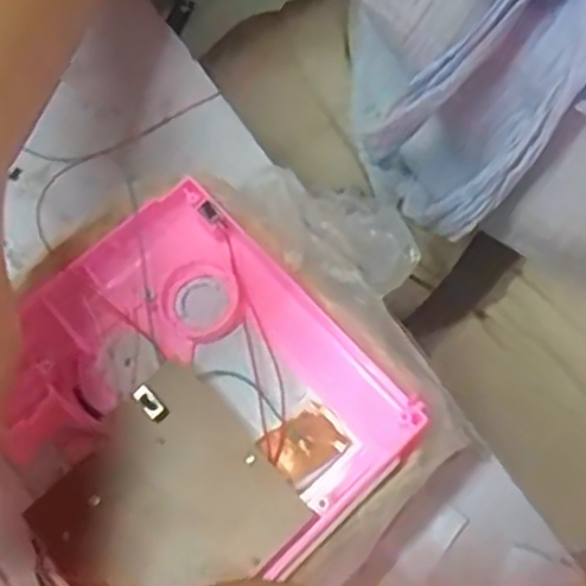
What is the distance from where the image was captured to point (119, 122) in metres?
0.382

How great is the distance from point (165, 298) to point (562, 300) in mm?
200

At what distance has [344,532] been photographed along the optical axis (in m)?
0.273

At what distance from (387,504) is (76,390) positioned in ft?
0.389

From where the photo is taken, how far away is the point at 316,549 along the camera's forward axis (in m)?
0.270

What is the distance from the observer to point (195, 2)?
0.986m

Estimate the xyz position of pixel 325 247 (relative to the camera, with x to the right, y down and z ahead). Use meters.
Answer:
(0.013, -0.019, 0.312)

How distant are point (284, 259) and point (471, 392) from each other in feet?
0.538

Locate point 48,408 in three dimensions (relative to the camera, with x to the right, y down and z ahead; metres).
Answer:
(-0.088, 0.040, 0.295)

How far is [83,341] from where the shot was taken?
0.304m

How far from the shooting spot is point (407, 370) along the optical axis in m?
0.289

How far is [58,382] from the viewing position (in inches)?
11.80

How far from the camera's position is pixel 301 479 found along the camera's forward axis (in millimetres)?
285

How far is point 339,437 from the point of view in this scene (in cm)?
29.0

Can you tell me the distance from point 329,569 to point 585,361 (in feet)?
0.625

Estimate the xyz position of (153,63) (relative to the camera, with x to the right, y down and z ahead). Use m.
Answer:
(-0.070, -0.115, 0.388)

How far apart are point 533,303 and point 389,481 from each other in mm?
165
